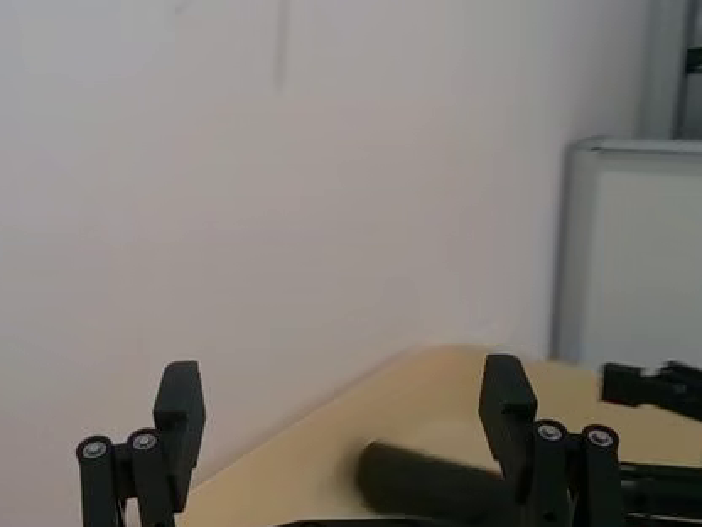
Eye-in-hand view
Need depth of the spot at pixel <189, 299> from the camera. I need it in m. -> 0.372 metres
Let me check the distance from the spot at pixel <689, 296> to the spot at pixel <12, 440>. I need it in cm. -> 65.5 centimetres
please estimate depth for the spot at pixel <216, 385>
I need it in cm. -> 40.3 centimetres
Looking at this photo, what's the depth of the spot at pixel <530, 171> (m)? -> 0.670 metres
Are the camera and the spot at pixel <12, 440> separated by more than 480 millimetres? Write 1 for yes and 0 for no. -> 0
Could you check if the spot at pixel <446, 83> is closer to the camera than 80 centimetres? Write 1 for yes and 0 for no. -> 1
